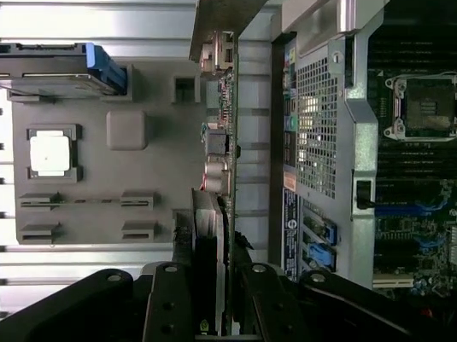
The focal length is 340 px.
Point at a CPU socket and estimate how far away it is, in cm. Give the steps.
Location: (428, 101)
Edge pixels: (425, 75), (425, 141)
Size in pixels = 141 - 75 = 66 px
Actual size ~ 7.4 cm
Distance from the camera = focal length * actual size / size in pixels = 340 * 7.4 / 66 = 38.1 cm
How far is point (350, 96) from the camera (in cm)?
23.9
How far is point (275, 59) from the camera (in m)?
0.371
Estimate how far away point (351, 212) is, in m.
0.229
